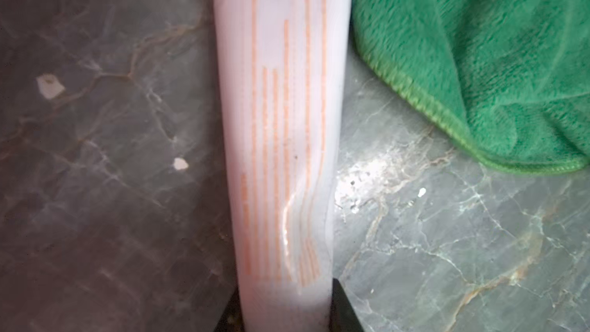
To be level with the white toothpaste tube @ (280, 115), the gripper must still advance 0.009 m.
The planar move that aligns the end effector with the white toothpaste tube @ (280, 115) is 0.002 m to the left and 0.061 m up.
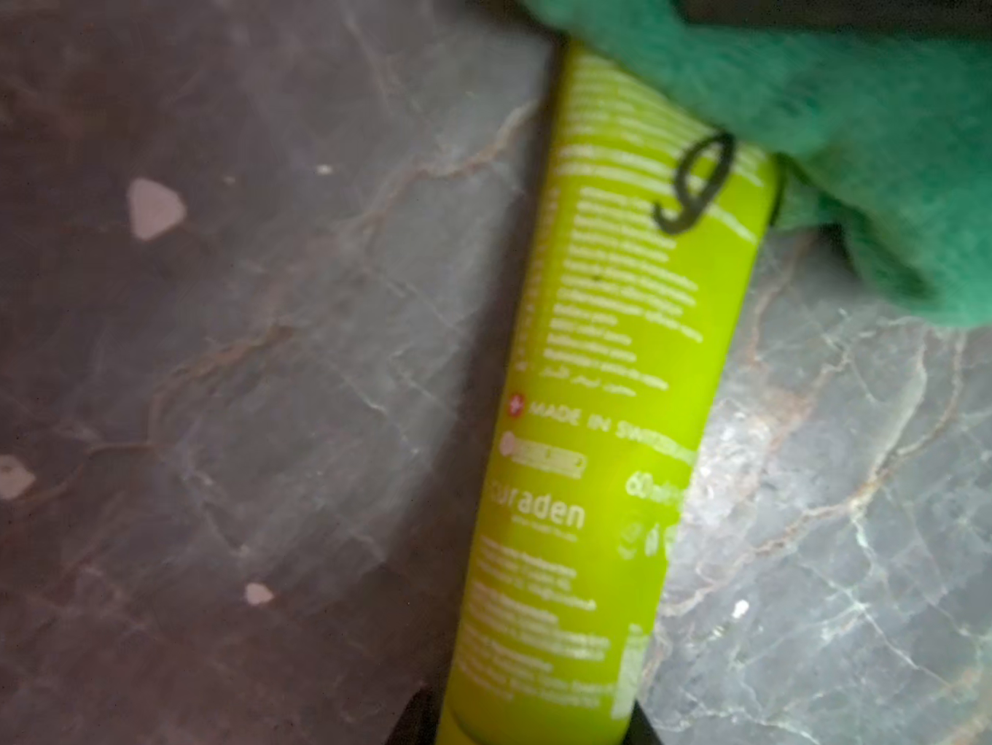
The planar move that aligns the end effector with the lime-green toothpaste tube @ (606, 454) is 0.012 m to the right and 0.054 m up.
